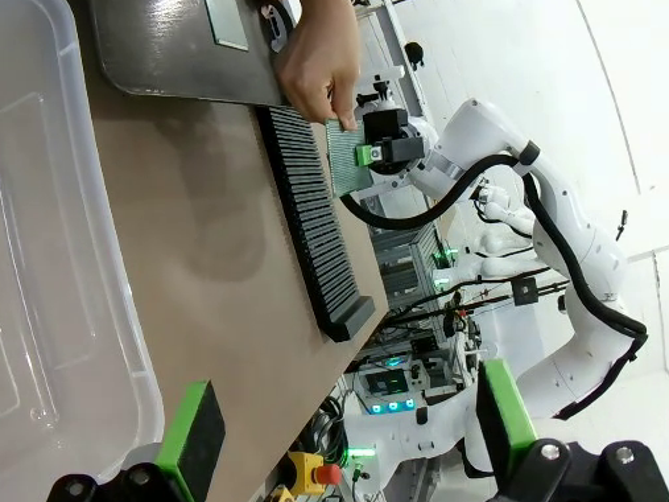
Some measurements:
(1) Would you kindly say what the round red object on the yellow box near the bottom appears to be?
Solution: An emergency stop button
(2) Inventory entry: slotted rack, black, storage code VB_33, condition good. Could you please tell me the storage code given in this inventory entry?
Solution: VB_33
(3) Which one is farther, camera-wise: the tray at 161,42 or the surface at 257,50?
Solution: The surface at 257,50.
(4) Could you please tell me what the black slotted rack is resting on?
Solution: The brown table surface
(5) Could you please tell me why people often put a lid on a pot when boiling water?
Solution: A lid traps heat, so the water boils faster and uses less energy.
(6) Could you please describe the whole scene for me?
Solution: A hand and a white robot arm meet at a thin greenish plate, just above a black slotted rack on a brown table. A clear plastic bin and a dark metallic sheet are also in view, and more white robotic equipment stands in the background. The green and black fingers of a gripper show at the bottom edge.
